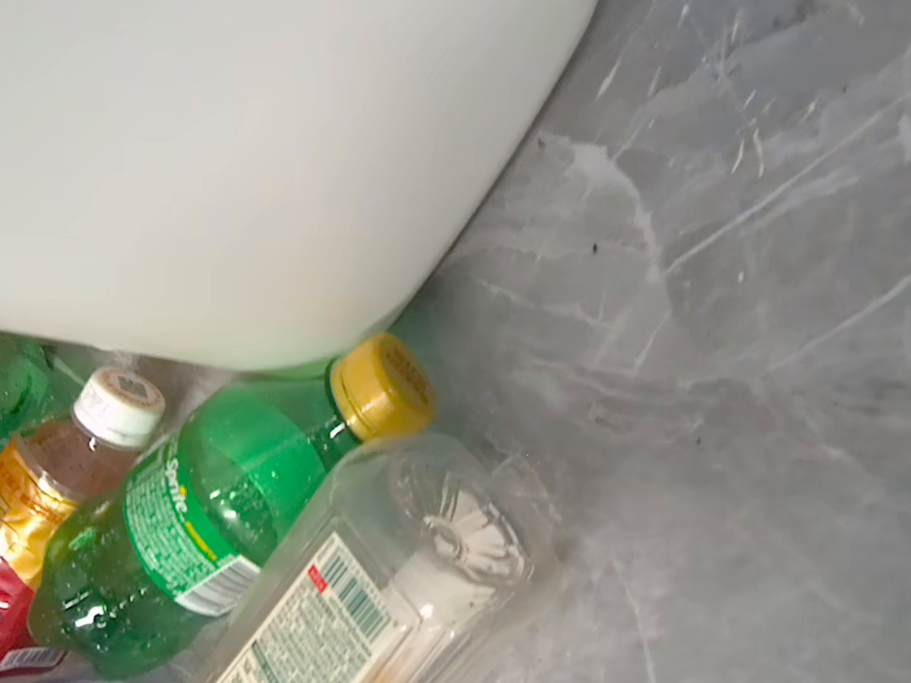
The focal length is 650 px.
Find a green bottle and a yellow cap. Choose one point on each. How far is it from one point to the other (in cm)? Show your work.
Green bottle: pixel (162, 551), depth ≈ 19.5 cm
Yellow cap: pixel (379, 379), depth ≈ 18.4 cm
Difference in the image plane ≈ 8.2 cm
Depth difference = 19.5 - 18.4 = 1.1 cm
Distance = √(difference in the image plane² + depth difference²) = √(8.2² + 1.1²) = 8.3 cm
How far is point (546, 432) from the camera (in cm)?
20.2
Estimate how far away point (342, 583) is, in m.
0.149
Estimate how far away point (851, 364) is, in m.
0.163
